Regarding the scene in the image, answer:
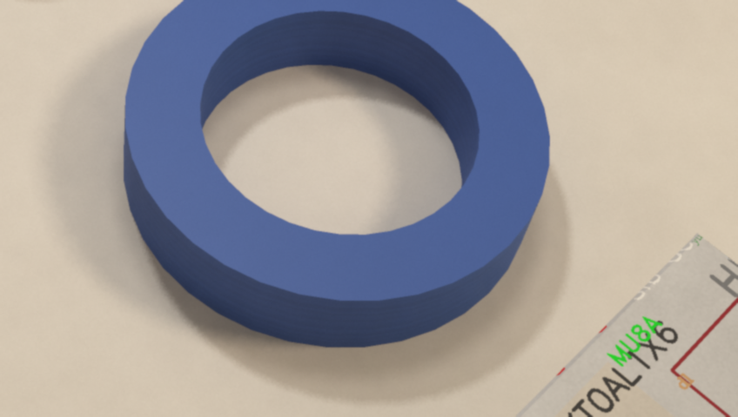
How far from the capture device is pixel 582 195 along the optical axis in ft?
1.429

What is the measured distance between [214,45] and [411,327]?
9.5 cm

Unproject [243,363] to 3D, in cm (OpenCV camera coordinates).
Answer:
(-3.2, 4.0, 38.8)

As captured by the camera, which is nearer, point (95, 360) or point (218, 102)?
point (95, 360)

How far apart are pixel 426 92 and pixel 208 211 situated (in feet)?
0.289

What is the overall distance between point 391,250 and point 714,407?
13.4cm

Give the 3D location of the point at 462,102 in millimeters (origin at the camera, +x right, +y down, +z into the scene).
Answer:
(26, -30, 425)

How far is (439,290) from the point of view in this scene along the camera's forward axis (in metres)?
0.383

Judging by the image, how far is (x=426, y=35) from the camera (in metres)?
0.429

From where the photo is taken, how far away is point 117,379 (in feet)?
1.246

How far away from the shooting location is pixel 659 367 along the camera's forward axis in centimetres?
26.9

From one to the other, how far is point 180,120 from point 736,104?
17.6cm

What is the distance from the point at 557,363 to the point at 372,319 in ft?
0.178

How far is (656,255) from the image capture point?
1.402ft

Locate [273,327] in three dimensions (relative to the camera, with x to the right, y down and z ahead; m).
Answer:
(-0.025, 0.031, 0.390)

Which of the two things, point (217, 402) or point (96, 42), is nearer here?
point (217, 402)

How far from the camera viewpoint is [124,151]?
1.321ft

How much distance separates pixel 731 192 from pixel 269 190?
0.448 ft

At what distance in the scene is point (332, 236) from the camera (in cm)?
38.5

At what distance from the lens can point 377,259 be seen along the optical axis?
38.3 cm

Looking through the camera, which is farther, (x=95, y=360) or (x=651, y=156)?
(x=651, y=156)
